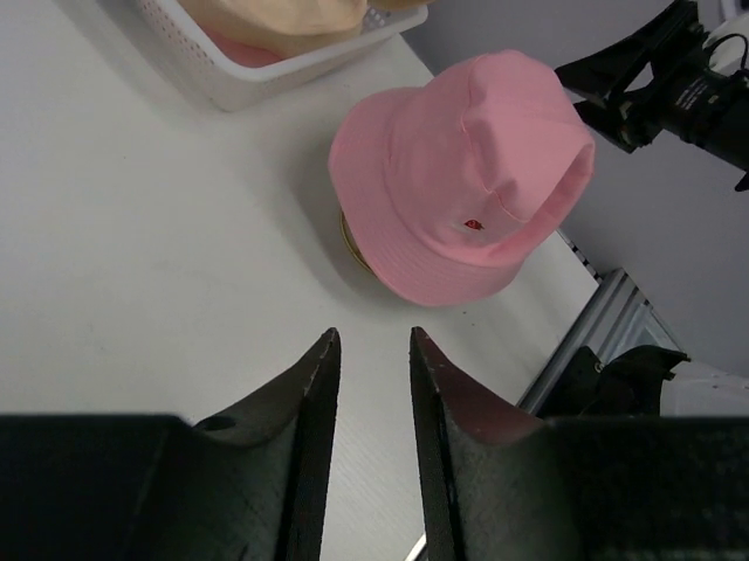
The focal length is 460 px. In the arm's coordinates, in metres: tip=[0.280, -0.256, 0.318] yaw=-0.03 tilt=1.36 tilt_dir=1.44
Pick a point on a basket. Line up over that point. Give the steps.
Basket: at (235, 87)
Where the gripper would land: (219, 443)
Offset right in the image ~ -0.046 m, after correcting for the viewing angle (in raw pixels, the point is right of the landing spot)
Offset up in the image ~ 0.333 m
Image right, in the arm's axes = (cos(yaw), sin(yaw)) = (cos(-0.03), sin(-0.03)) = (1.000, -0.030)
Image up, in the arm's axes = (-sin(yaw), cos(yaw)) = (0.030, 1.000)
Move = offset right * image right + offset up * image up = -0.046 * (1.000, -0.030) + 0.333 * (0.030, 1.000) = (-0.036, 0.334) m
New position = tip + move = (0.280, -0.256) + (-0.036, 0.334) = (0.244, 0.078) m
Length of the move = sqrt((-0.036)**2 + 0.334**2) = 0.336 m
Lined up before the move (within 0.02 m)? 0.336 >= 0.02, so no
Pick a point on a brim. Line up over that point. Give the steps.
Brim: at (419, 275)
Where the gripper would land: (219, 443)
Offset right in the image ~ 0.151 m
Offset up in the image ~ 0.154 m
Image right, in the arm's axes = (cos(yaw), sin(yaw)) = (cos(-0.03), sin(-0.03)) = (1.000, -0.030)
Image up, in the arm's axes = (-sin(yaw), cos(yaw)) = (0.030, 1.000)
Move = offset right * image right + offset up * image up = 0.151 * (1.000, -0.030) + 0.154 * (0.030, 1.000) = (0.156, 0.149) m
New position = tip + move = (0.280, -0.256) + (0.156, 0.149) = (0.436, -0.107) m
Length of the move = sqrt(0.156**2 + 0.149**2) = 0.216 m
Lined up before the move (within 0.02 m)? 0.216 >= 0.02, so no
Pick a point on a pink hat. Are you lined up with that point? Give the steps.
Pink hat: at (459, 170)
Where the gripper would land: (219, 443)
Offset right in the image ~ 0.130 m
Offset up in the image ~ 0.200 m
Image right, in the arm's axes = (cos(yaw), sin(yaw)) = (cos(-0.03), sin(-0.03)) = (1.000, -0.030)
Image up, in the arm's axes = (-sin(yaw), cos(yaw)) = (0.030, 1.000)
Move = offset right * image right + offset up * image up = 0.130 * (1.000, -0.030) + 0.200 * (0.030, 1.000) = (0.136, 0.196) m
New position = tip + move = (0.280, -0.256) + (0.136, 0.196) = (0.416, -0.060) m
Length of the move = sqrt(0.136**2 + 0.196**2) = 0.239 m
Lined up (within 0.02 m)? 0.239 >= 0.02, so no
